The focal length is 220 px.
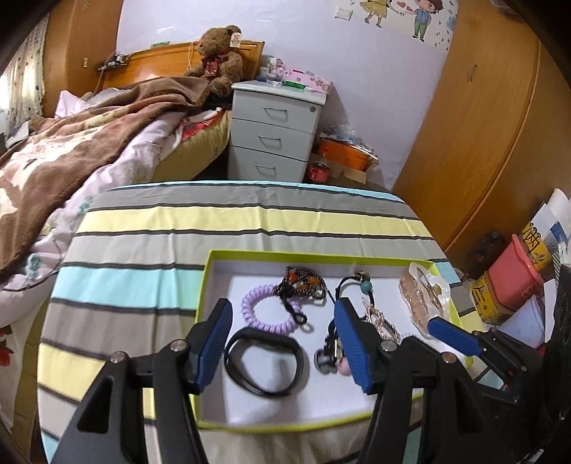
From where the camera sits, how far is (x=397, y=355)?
0.07 metres

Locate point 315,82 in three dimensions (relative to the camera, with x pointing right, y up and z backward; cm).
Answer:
(17.4, 85.1, -90.8)

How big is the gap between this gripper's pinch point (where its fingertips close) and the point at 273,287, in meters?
0.08

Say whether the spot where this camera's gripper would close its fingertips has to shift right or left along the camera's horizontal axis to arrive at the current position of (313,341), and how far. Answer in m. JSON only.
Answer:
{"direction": "right", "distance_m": 0.029}

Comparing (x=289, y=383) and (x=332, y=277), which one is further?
(x=332, y=277)

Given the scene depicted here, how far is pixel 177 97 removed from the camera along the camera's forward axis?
681 mm

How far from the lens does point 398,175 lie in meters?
1.28

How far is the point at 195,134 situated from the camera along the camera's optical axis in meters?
0.73

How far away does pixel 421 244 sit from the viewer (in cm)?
32.2

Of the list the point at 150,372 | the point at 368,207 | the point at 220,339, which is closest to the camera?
the point at 150,372

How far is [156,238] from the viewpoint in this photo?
0.23 metres

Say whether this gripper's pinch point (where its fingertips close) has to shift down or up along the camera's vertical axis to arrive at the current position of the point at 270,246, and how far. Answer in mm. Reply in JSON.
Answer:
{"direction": "up", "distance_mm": 34}

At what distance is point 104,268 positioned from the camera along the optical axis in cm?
18.4

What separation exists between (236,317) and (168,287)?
0.07 meters

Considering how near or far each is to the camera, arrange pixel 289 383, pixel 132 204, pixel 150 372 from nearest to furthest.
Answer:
1. pixel 150 372
2. pixel 289 383
3. pixel 132 204

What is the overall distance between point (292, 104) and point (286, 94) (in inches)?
2.13

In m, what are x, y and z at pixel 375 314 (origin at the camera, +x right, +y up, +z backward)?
(0.100, -0.074, -0.212)

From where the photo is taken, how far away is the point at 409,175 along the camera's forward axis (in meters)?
1.12

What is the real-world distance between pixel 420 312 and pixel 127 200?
0.41 meters

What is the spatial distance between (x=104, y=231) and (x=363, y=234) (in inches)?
14.28

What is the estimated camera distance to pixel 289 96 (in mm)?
747

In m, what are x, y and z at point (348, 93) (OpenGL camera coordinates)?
(0.393, 0.905, -1.031)

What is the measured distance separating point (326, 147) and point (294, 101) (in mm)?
375

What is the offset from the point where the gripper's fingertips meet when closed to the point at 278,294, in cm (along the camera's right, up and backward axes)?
(-0.3, -1.0, -6.9)

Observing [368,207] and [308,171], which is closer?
[368,207]

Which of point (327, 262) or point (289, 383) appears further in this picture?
point (327, 262)

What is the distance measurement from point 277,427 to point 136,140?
2.288 ft
